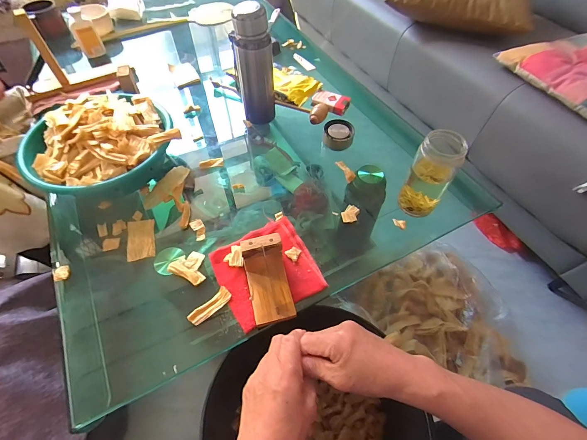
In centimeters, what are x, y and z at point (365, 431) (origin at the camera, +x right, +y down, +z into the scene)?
(14.0, 41.4, 59.7)

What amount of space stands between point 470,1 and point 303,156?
644mm

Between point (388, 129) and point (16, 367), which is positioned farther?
point (388, 129)

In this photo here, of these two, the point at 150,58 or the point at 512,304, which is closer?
the point at 512,304

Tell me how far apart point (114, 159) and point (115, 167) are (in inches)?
0.55

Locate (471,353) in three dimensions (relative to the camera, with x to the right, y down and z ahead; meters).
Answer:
(0.476, 0.355, 0.815)

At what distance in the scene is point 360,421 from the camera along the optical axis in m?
0.613

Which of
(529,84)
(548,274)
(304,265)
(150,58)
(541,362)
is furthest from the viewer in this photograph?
(150,58)

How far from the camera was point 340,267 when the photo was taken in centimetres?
86.3

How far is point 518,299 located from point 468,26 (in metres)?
0.839

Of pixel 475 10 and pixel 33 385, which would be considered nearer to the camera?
pixel 33 385

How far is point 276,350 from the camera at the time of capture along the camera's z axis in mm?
357

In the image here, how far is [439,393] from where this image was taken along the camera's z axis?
0.309 m

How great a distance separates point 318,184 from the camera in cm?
84.9

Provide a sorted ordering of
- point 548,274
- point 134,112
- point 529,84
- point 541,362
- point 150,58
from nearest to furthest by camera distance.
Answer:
1. point 134,112
2. point 529,84
3. point 541,362
4. point 548,274
5. point 150,58

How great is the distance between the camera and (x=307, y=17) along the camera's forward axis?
4.605 ft

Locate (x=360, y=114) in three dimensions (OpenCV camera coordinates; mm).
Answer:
(244, -383, 1112)

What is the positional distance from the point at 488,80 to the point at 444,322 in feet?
2.240

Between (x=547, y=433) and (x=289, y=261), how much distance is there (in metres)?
0.361

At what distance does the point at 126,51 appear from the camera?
47.44 inches

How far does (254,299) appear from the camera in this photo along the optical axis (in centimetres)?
46.2

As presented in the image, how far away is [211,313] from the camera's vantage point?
0.469m

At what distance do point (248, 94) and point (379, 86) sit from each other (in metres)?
0.712
